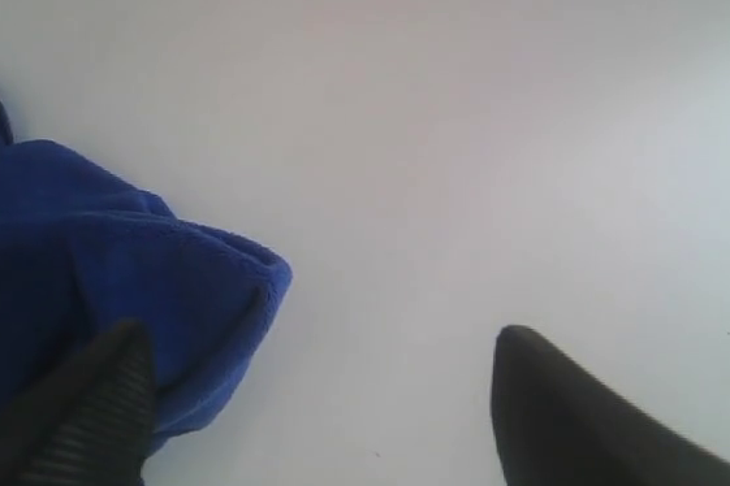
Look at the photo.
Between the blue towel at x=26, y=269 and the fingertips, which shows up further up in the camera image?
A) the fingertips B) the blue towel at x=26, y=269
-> B
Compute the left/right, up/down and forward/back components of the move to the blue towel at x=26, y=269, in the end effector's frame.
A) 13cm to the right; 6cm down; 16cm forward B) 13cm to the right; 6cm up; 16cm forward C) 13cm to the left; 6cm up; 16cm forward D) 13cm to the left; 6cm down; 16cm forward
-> D
